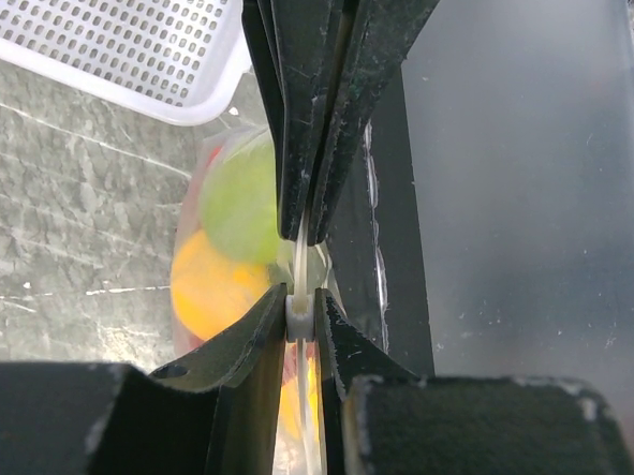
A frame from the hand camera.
Depth-wise, pixel (x=480, y=76) or pixel (x=345, y=25): which comes first?
Answer: Between pixel (x=480, y=76) and pixel (x=345, y=25), the lens is nearest to pixel (x=345, y=25).
Depth-wise, pixel (x=188, y=169) or pixel (x=447, y=153): which comes first?
Answer: Between pixel (x=188, y=169) and pixel (x=447, y=153), the lens is nearest to pixel (x=188, y=169).
Depth-wise, pixel (x=303, y=219) or pixel (x=329, y=100): which comes first?
Answer: Between pixel (x=303, y=219) and pixel (x=329, y=100), the lens is nearest to pixel (x=329, y=100).
From where this photo was taken, how far away is pixel (x=470, y=299)?
Answer: Looking through the camera, pixel (x=470, y=299) is about 47.0 centimeters away.
Q: distance between pixel (x=303, y=219) and pixel (x=470, y=299)?
Answer: The distance from pixel (x=303, y=219) to pixel (x=470, y=299) is 39.7 centimeters.
